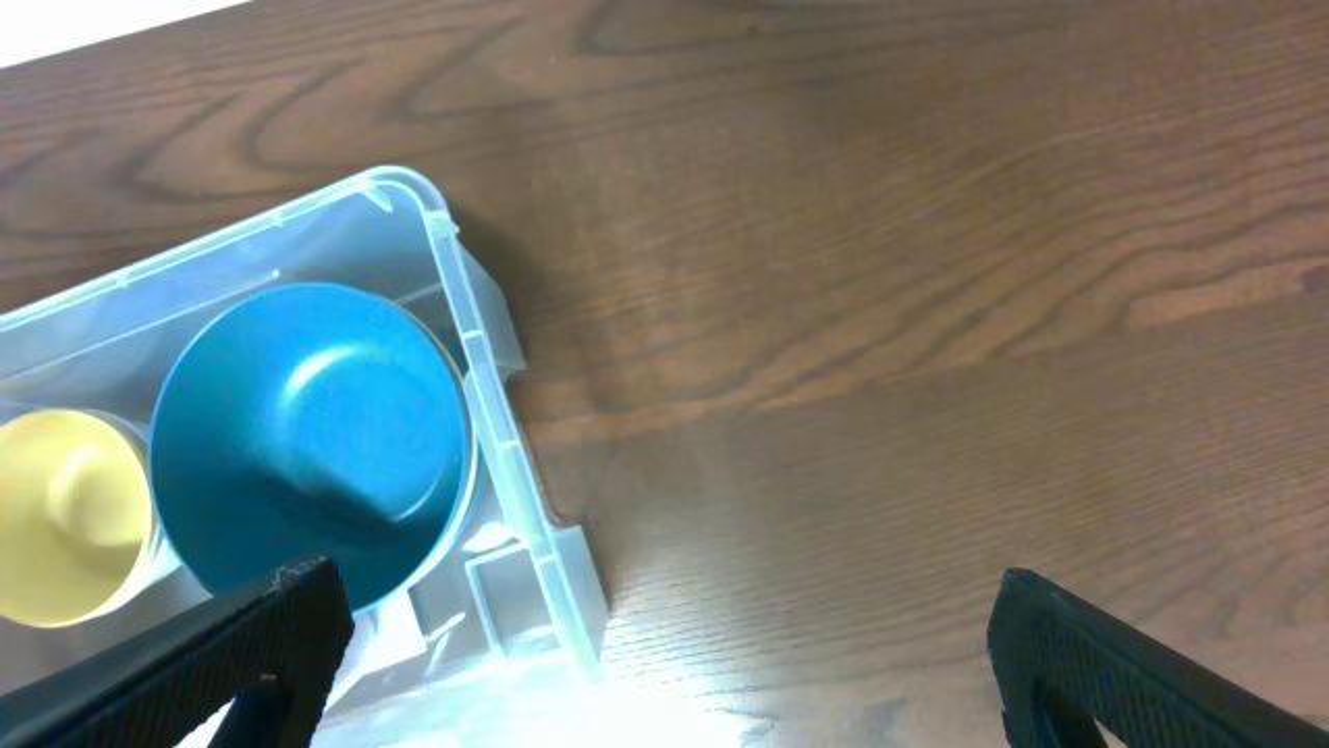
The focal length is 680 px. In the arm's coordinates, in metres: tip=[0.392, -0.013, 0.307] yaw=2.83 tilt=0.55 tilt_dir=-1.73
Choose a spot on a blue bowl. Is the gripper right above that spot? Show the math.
Blue bowl: at (312, 439)
Spot straight below the gripper: (710, 488)
Offset right in the image ~ -0.233 m
Offset up in the image ~ 0.028 m
Image right, in the arm's axes = (cos(yaw), sin(yaw)) = (cos(2.83), sin(2.83)) = (-0.952, 0.307)
Image up, in the arm's axes = (-sin(yaw), cos(yaw)) = (-0.307, -0.952)
Move = offset right * image right + offset up * image up = -0.233 * (-0.952, 0.307) + 0.028 * (-0.307, -0.952) = (0.213, -0.098) m
New position = tip + move = (0.392, -0.013) + (0.213, -0.098) = (0.605, -0.111) m
Length of the move = sqrt(0.213**2 + (-0.098)**2) = 0.234 m
Lined up (within 0.02 m)? 0.234 >= 0.02, so no
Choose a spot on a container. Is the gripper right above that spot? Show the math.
Container: at (501, 636)
Spot straight below the gripper: (710, 488)
Offset right in the image ~ -0.128 m
Offset up in the image ~ -0.091 m
Image right, in the arm's axes = (cos(yaw), sin(yaw)) = (cos(2.83), sin(2.83)) = (-0.952, 0.307)
Image up, in the arm's axes = (-sin(yaw), cos(yaw)) = (-0.307, -0.952)
Move = offset right * image right + offset up * image up = -0.128 * (-0.952, 0.307) + (-0.091) * (-0.307, -0.952) = (0.150, 0.047) m
New position = tip + move = (0.392, -0.013) + (0.150, 0.047) = (0.542, 0.034) m
Length of the move = sqrt(0.150**2 + 0.047**2) = 0.157 m
Lined up (within 0.02 m)? 0.157 >= 0.02, so no
